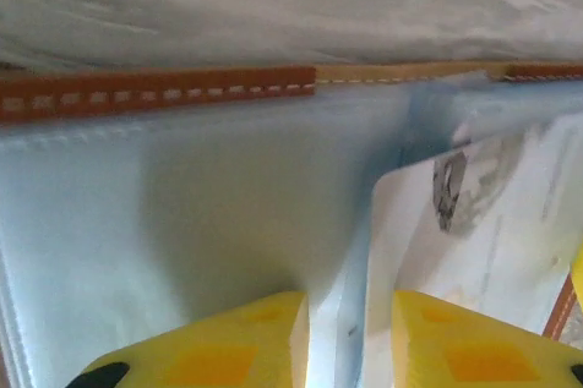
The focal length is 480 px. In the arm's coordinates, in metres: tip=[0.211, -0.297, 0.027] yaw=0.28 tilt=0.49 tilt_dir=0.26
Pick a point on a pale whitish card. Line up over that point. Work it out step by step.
Pale whitish card: at (463, 234)
Going straight down, the gripper lands at: (340, 303)
Offset right in the image ≈ 0.024 m
Offset up in the image ≈ 0.013 m
Image right, in the arm's axes = (cos(yaw), sin(yaw)) = (cos(0.28), sin(0.28)) = (0.961, 0.276)
Image up, in the arm's axes = (-sin(yaw), cos(yaw)) = (-0.276, 0.961)
Move = offset right × image right + offset up × image up = 0.024 × (0.961, 0.276) + 0.013 × (-0.276, 0.961) = (0.019, 0.019) m
Target = tip + move = (0.211, -0.297) + (0.019, 0.019) = (0.230, -0.278) m
Length of the move = √(0.019² + 0.019²) = 0.027 m
Lined up before the move (within 0.02 m)? 0.027 ≥ 0.02, so no
